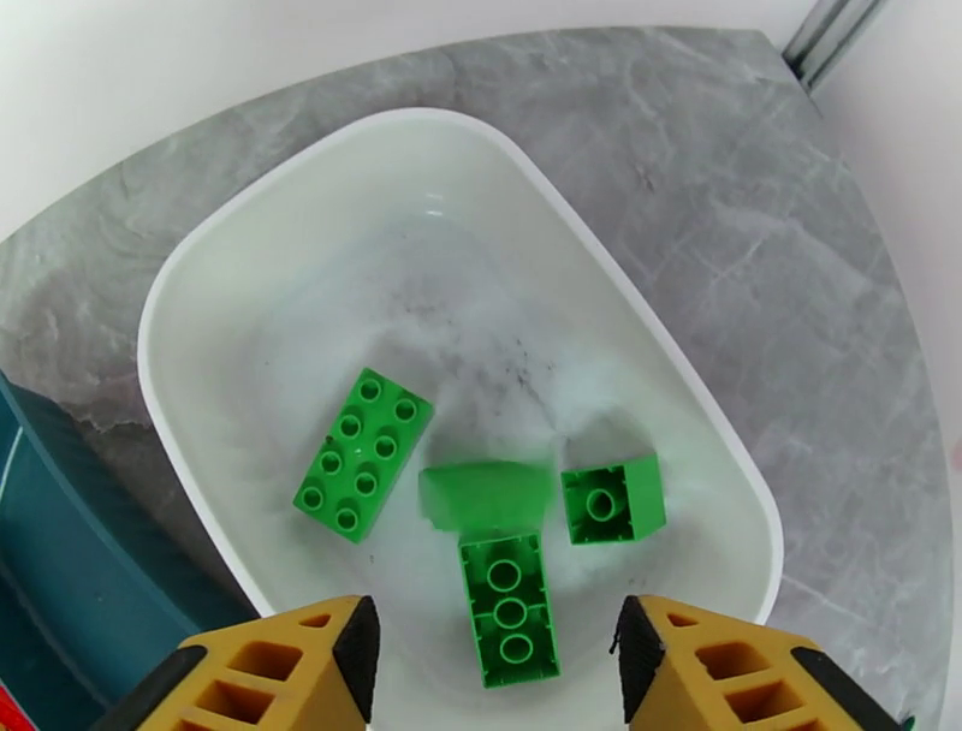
**Relative to the gripper's current aim, how far over and up or down is the white tray near (180, 301) (centimeters)?**
12.1 to the left / 3.2 up

**Compute the distance along the gripper's forward axis from the finger tips to the white tray near (180, 301). Report lengths in centimeters. Just the number.**
10.0

